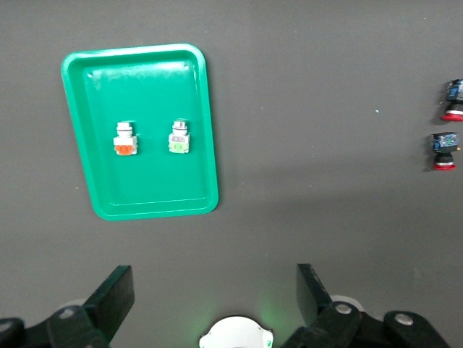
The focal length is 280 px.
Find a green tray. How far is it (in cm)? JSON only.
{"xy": [206, 109], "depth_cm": 53.2}
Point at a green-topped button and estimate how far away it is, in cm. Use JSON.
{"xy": [179, 136], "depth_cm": 54.3}
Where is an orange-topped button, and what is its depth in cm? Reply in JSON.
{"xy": [124, 139], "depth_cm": 54.3}
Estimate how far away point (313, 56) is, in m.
0.534
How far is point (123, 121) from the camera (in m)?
0.560
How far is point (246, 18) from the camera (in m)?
0.514
